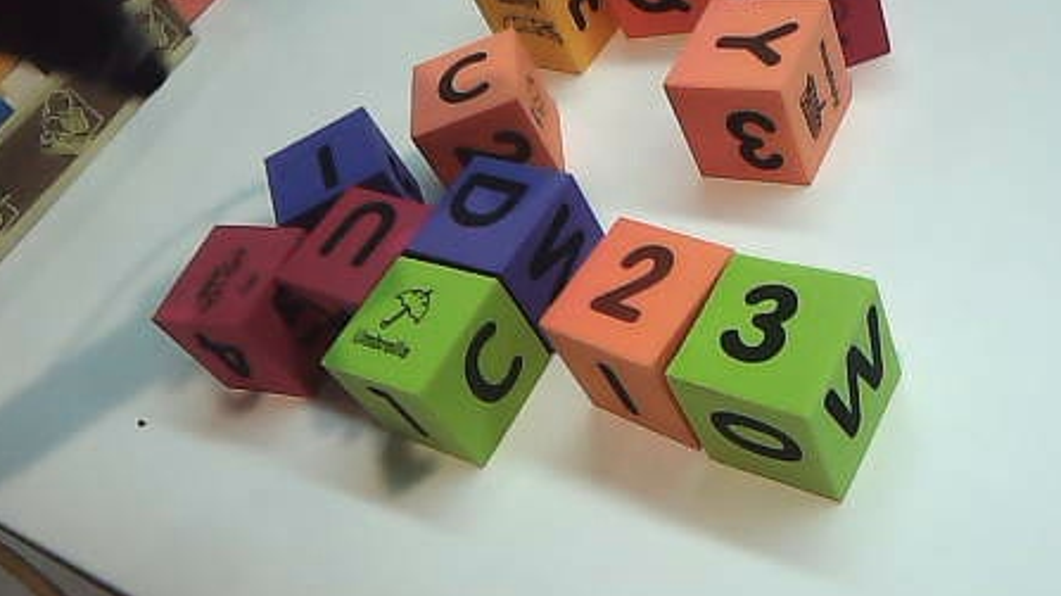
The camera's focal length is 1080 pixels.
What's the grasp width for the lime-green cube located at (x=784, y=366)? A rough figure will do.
around 7 cm
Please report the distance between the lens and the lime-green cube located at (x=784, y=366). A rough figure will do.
around 31 cm
